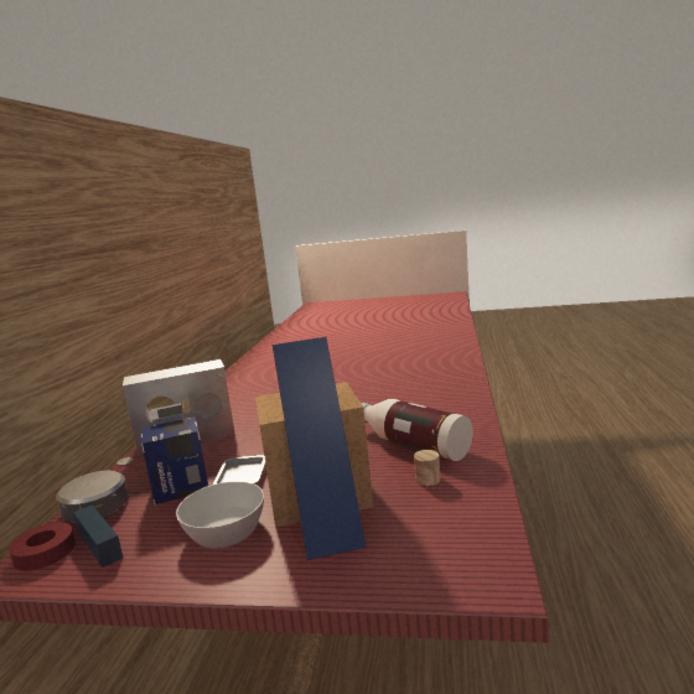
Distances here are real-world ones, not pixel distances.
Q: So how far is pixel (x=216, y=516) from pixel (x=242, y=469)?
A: 127 mm
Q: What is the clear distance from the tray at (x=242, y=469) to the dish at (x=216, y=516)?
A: 40 mm
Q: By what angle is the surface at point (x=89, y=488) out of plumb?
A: 90°
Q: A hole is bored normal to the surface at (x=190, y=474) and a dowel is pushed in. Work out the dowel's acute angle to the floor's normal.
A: 90°
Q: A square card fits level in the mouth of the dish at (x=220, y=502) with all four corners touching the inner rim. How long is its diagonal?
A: 100 mm
